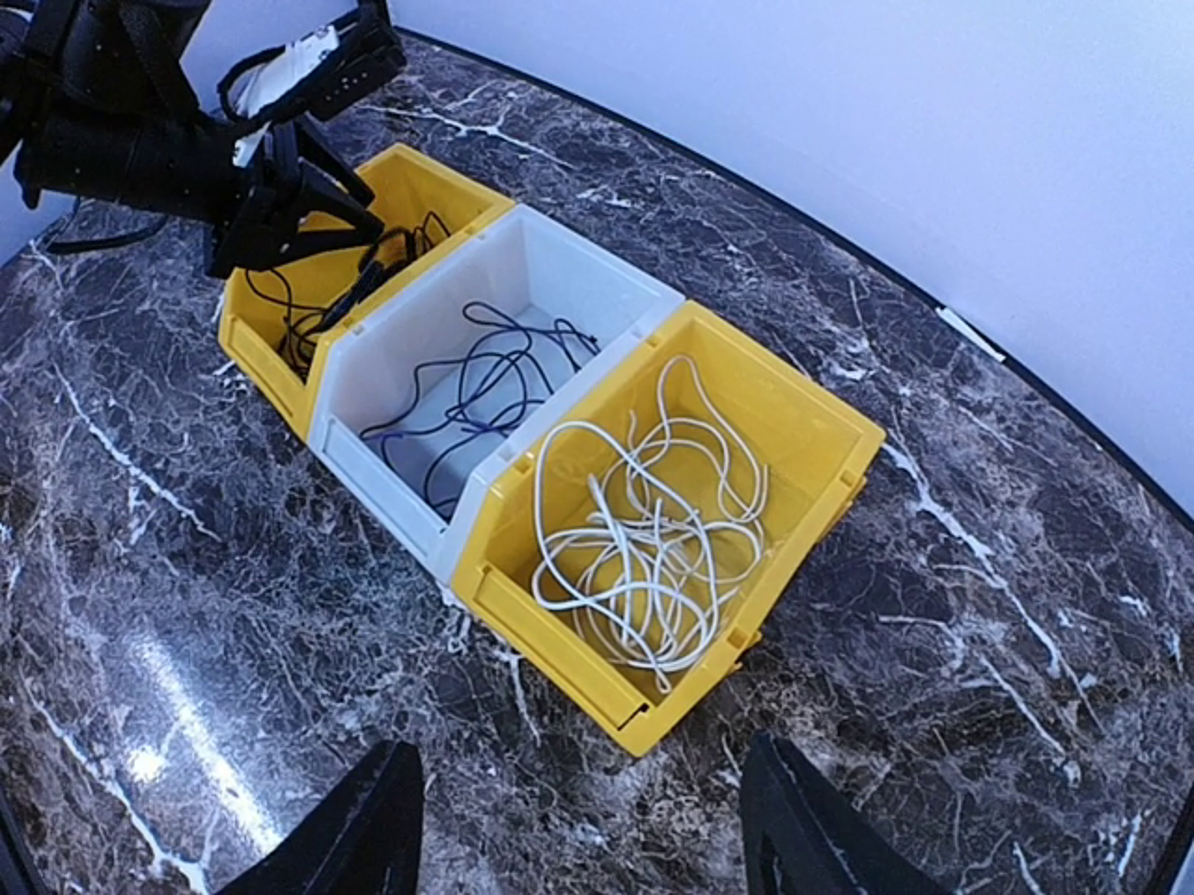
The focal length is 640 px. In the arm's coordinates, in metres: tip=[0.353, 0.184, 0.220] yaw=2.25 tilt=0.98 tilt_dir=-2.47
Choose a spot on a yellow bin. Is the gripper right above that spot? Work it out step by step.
Yellow bin: at (818, 446)
Where the gripper would land: (582, 783)
Gap right in the picture: about 0.118 m
Gap up in the picture: about 0.151 m
Picture right, in the arm's axes = (cos(yaw), sin(yaw)) = (cos(2.25), sin(2.25)) = (-0.628, 0.778)
Picture up, in the arm's axes = (-sin(yaw), cos(yaw)) = (-0.778, -0.628)
Move = gap right * picture right + gap up * picture up = 0.118 * (-0.628, 0.778) + 0.151 * (-0.778, -0.628) = (-0.192, -0.003) m
Goal = tip + move = (0.353, 0.184) + (-0.192, -0.003) = (0.161, 0.181) m
Length of the move = sqrt((-0.192)^2 + (-0.003)^2) = 0.192 m
Lined up (within 0.02 m)? 0.192 >= 0.02, so no
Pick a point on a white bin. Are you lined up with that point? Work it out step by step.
White bin: at (525, 265)
Where the gripper would land: (582, 783)
Gap right in the picture: about -0.033 m
Gap up in the picture: about 0.287 m
Picture right, in the arm's axes = (cos(yaw), sin(yaw)) = (cos(2.25), sin(2.25)) = (-0.628, 0.778)
Picture up, in the arm's axes = (-sin(yaw), cos(yaw)) = (-0.778, -0.628)
Move = gap right * picture right + gap up * picture up = -0.033 * (-0.628, 0.778) + 0.287 * (-0.778, -0.628) = (-0.203, -0.206) m
Goal = tip + move = (0.353, 0.184) + (-0.203, -0.206) = (0.150, -0.022) m
Length of the move = sqrt((-0.203)^2 + (-0.206)^2) = 0.289 m
Lined up (within 0.02 m)? 0.289 >= 0.02, so no
